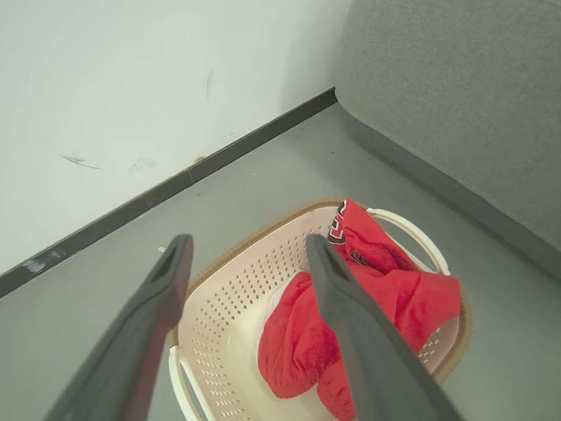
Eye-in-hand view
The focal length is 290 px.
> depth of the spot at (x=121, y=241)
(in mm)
About 542 mm.
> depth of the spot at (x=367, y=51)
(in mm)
About 423 mm.
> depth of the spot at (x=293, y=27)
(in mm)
About 507 mm.
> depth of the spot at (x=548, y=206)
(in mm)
About 332 mm.
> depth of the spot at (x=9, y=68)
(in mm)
About 302 mm.
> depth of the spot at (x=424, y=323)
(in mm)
About 282 mm.
